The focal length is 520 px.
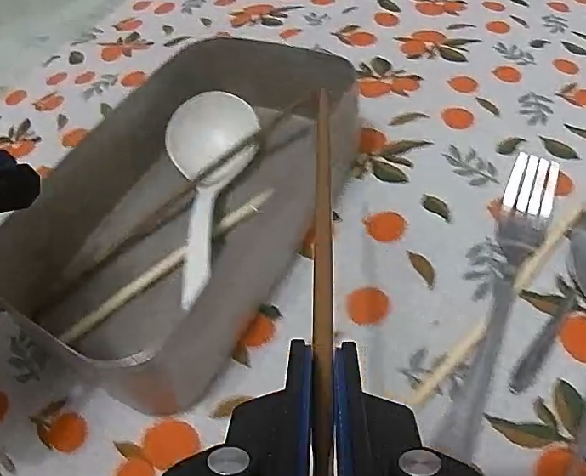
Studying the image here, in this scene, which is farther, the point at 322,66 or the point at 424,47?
the point at 424,47

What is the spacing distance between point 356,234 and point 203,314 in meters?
0.103

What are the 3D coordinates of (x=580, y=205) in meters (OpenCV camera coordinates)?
(0.161, -0.018, 0.264)

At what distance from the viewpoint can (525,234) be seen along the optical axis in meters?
0.255

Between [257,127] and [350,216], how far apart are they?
0.257ft

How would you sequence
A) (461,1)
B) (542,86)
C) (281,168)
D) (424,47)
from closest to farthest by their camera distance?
(281,168) < (542,86) < (424,47) < (461,1)

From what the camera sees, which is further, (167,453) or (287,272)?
(287,272)

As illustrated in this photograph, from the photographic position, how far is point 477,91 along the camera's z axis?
1.104ft

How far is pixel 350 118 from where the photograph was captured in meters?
0.277

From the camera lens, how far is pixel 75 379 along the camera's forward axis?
0.238m

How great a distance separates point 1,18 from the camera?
0.589m

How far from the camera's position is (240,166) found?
29.7 centimetres

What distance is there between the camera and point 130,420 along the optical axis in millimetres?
222

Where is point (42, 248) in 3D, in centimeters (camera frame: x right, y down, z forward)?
(-13.6, 0.6, 26.2)

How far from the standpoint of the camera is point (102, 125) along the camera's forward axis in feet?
0.908

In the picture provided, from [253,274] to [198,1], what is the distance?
0.366m

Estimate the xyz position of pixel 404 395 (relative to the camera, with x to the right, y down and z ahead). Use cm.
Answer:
(4.7, 6.8, 21.3)

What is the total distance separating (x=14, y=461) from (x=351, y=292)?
18.7cm

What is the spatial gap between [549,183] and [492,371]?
0.406ft

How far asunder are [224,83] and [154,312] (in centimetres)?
16.1

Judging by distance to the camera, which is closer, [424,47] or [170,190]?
[170,190]

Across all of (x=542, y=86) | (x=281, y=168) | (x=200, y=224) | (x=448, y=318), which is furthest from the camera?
(x=542, y=86)

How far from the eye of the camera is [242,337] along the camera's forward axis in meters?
0.242
